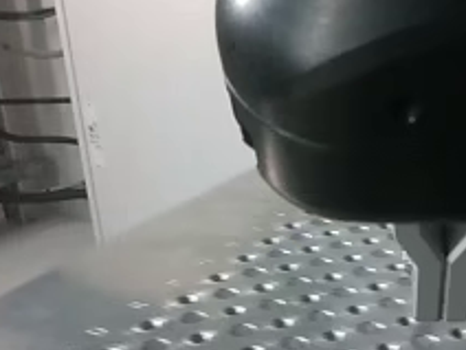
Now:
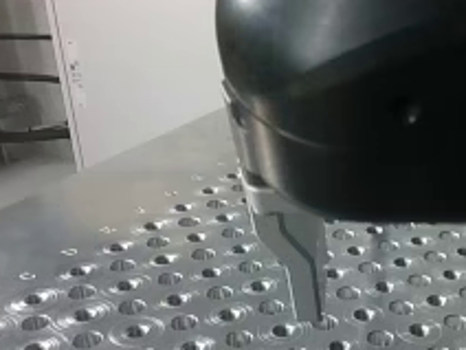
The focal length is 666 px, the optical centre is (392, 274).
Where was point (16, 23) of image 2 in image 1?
[36, 87]
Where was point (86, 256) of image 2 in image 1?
[115, 336]
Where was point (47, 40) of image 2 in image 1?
[66, 103]
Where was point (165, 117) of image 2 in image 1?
[183, 177]
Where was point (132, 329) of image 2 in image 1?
out of view
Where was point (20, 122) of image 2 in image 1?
[38, 183]
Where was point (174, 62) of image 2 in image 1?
[192, 123]
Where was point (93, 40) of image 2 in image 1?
[112, 103]
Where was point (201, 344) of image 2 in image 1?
out of view
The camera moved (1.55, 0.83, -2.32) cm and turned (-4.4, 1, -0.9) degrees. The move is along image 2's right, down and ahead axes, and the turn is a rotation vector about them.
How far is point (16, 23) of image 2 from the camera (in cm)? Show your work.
In image 1: (36, 87)
Lens distortion: small
With the camera's turn undone = (36, 87) rotated by (4.4, -1, 0.9) degrees = (15, 22)
Disparity in x = 15 - 16 = -1 px, too small to triangulate
Depth by eye ≈ 176.7 cm
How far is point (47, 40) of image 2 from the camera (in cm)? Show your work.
In image 1: (66, 103)
Lens distortion: small
With the camera's turn undone = (66, 103) rotated by (4.4, -1, 0.9) degrees = (47, 40)
Disparity in x = 47 - 47 = 0 px, too small to triangulate
Depth by eye ≈ 177.0 cm
